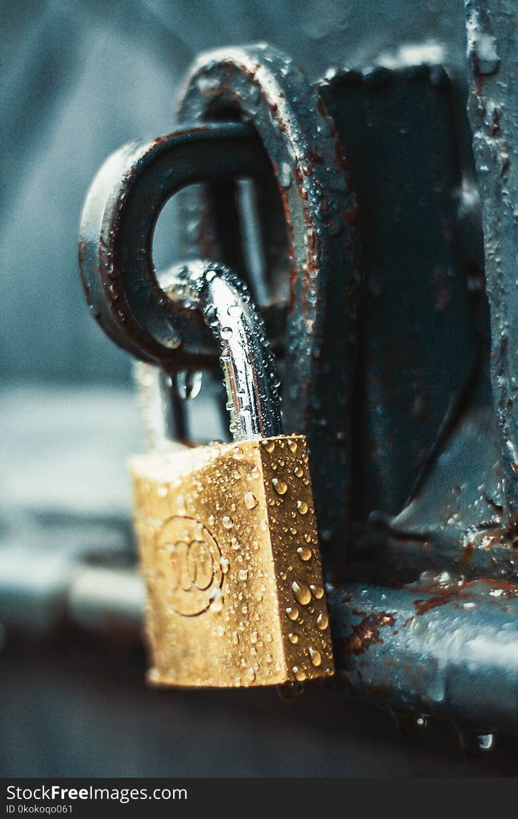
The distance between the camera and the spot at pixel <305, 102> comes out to 22.9 centimetres.
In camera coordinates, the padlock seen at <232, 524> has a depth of 21.4 centimetres.
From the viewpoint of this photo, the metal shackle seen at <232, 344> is 22.2 centimetres away.
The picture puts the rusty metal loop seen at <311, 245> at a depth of 22.6 centimetres.
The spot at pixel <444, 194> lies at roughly 24.0 centimetres from the camera.
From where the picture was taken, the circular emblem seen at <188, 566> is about 22.4 centimetres away.
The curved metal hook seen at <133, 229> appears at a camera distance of 22.4 centimetres.
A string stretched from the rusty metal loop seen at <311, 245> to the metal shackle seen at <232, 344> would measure 2.1 centimetres.
